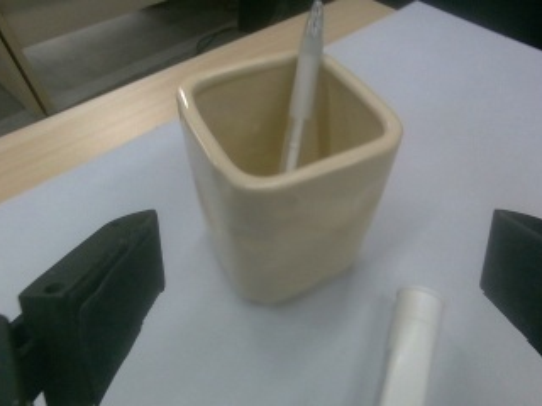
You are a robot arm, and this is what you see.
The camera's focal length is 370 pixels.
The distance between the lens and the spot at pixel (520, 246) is 3 inches.
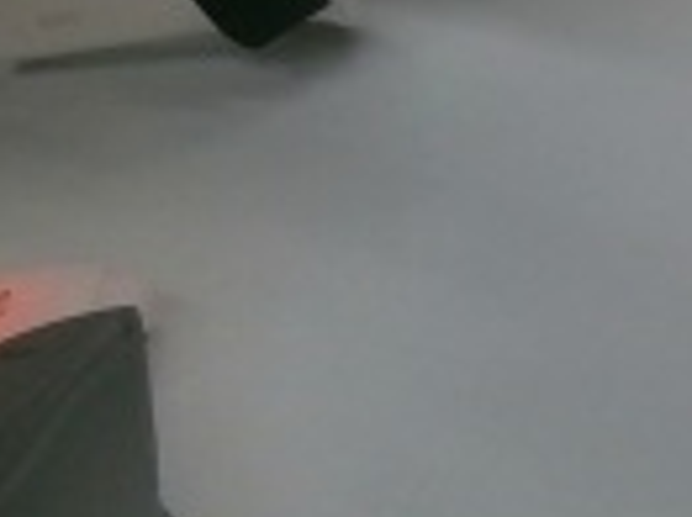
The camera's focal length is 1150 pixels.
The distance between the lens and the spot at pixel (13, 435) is 3 inches.
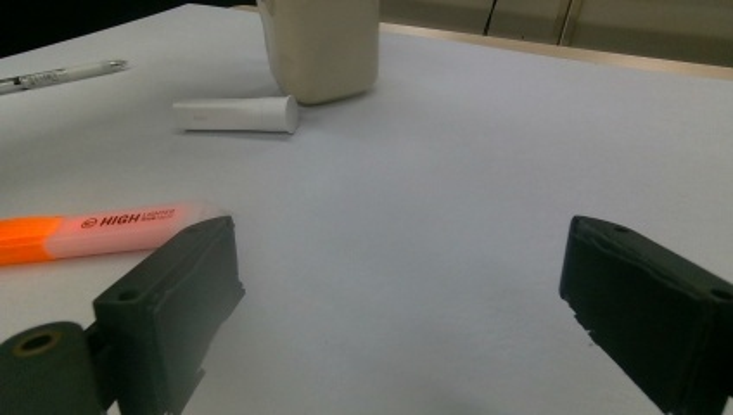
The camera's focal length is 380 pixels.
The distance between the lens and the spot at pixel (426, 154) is 10 inches.
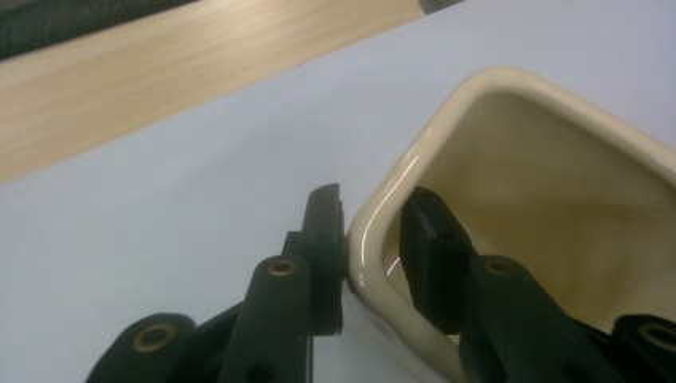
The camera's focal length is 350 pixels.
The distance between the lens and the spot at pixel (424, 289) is 3 inches.
